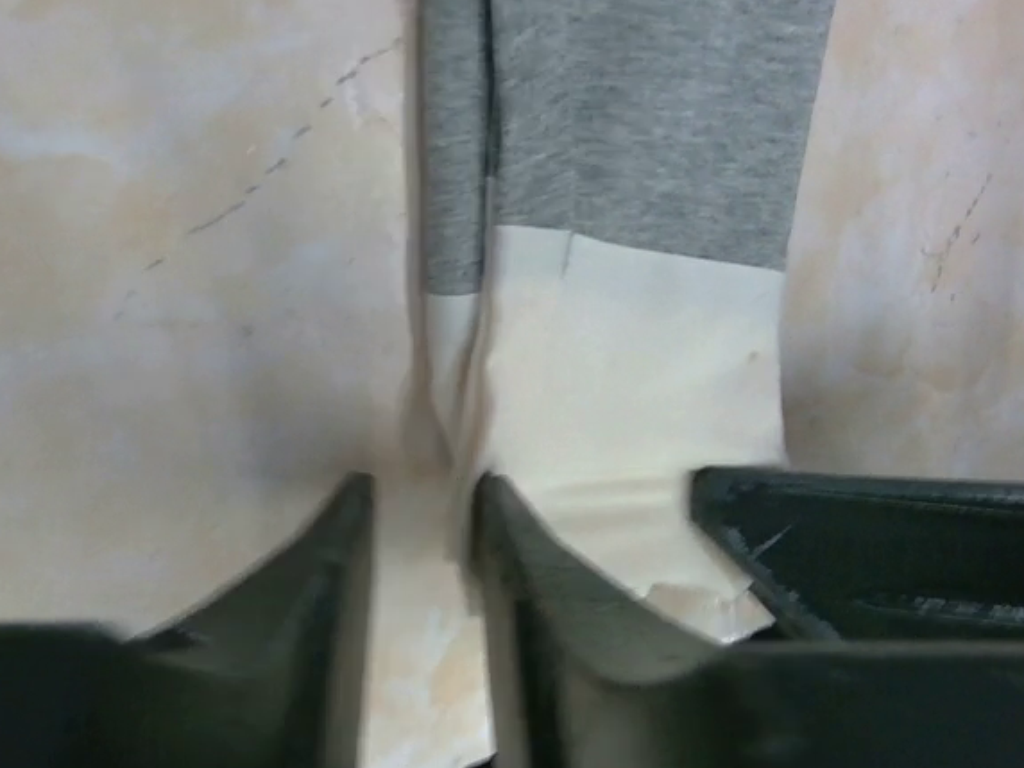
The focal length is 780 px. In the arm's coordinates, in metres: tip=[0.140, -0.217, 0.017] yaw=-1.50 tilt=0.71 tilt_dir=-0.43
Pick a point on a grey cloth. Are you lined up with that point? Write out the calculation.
Grey cloth: pixel (622, 76)
Where the gripper would land, going straight down: (407, 477)
Gap right in the image ≈ 0.039 m
Gap up in the image ≈ 0.077 m
Image right, in the arm's axes = (cos(yaw), sin(yaw)) = (cos(-1.50), sin(-1.50)) = (0.071, -0.997)
Image up, in the arm's axes = (-sin(yaw), cos(yaw)) = (0.997, 0.071)
Move = gap right · image right + gap up · image up = 0.039 · (0.071, -0.997) + 0.077 · (0.997, 0.071) = (0.080, -0.033) m
Goal = tip + move = (0.140, -0.217) + (0.080, -0.033) = (0.220, -0.250) m
Distance to move = √(0.080² + (-0.033)²) = 0.087 m
Lined up (within 0.02 m)? 0.087 ≥ 0.02, so no
